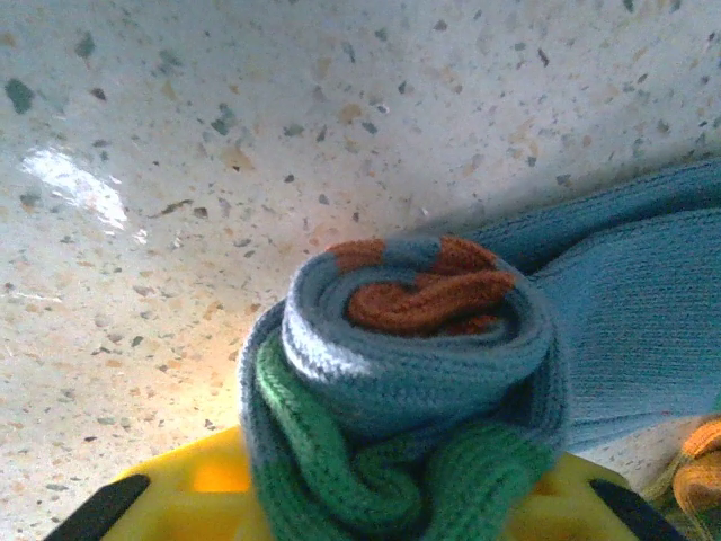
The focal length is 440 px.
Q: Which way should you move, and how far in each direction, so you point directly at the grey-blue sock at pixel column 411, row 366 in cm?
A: right: 0.6 centimeters; up: 3.2 centimeters
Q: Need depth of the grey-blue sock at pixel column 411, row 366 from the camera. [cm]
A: 6.3 centimeters
